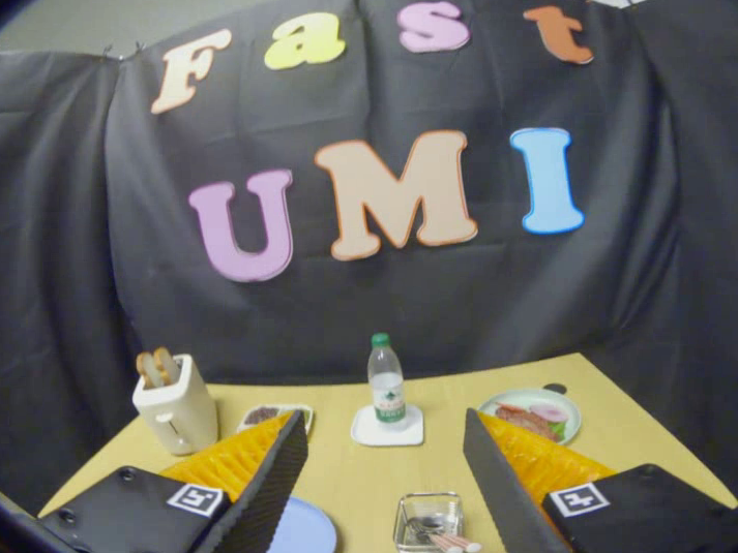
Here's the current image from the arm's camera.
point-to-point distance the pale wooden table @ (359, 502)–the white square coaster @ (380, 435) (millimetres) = 187
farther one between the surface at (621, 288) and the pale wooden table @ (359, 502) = surface at (621, 288)
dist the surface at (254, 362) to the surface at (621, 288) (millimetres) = 1071
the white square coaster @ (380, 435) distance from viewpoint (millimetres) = 592
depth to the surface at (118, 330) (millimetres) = 939
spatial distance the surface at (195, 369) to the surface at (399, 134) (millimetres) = 801
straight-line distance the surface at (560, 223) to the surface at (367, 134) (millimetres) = 549
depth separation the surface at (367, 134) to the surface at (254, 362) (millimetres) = 145
